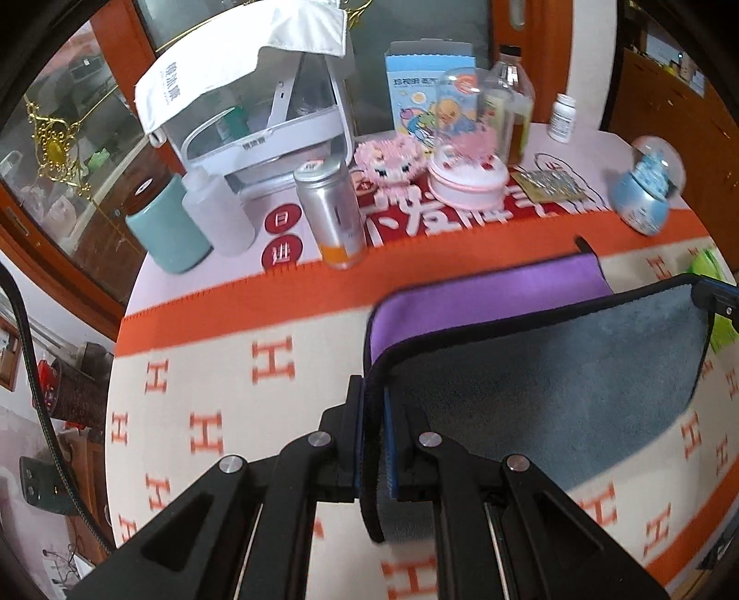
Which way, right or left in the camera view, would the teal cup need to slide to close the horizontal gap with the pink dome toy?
right
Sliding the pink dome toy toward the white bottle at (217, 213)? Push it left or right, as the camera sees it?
left
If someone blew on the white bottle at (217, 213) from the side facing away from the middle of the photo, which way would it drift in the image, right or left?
right
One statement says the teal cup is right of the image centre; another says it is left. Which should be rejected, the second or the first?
the first
